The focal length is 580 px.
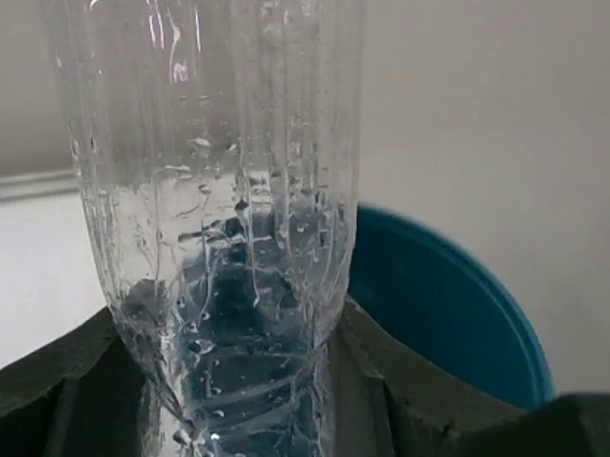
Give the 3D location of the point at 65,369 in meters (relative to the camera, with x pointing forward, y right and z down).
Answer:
(0.086, -0.037, 0.022)

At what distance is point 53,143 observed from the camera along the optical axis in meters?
0.789

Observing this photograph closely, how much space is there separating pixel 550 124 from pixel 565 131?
0.017 metres

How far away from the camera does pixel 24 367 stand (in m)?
0.087

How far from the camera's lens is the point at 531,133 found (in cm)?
54.6

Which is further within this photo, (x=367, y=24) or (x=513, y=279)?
(x=367, y=24)

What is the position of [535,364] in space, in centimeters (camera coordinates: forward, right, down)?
(38.4, 14.8, 8.8)

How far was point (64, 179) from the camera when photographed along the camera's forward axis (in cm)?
79.8

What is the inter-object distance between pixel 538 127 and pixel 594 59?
0.075m

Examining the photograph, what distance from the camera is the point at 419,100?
625 millimetres

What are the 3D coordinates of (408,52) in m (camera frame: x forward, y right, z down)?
(0.615, 0.109, -0.185)

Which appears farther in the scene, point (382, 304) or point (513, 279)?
point (513, 279)

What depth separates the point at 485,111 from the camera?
57.2 cm

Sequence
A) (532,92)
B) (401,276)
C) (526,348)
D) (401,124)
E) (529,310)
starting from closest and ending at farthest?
(526,348), (401,276), (529,310), (532,92), (401,124)

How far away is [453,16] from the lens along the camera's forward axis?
1.846ft

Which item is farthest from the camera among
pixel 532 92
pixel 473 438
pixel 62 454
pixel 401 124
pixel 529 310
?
pixel 401 124

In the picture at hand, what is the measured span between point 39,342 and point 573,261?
0.528 metres

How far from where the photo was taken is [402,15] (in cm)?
61.0

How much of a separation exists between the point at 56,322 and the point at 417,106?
0.461 m

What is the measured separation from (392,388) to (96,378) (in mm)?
47

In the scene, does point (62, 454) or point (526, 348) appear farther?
point (526, 348)

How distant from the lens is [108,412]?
0.322ft

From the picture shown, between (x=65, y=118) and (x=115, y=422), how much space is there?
2.456ft
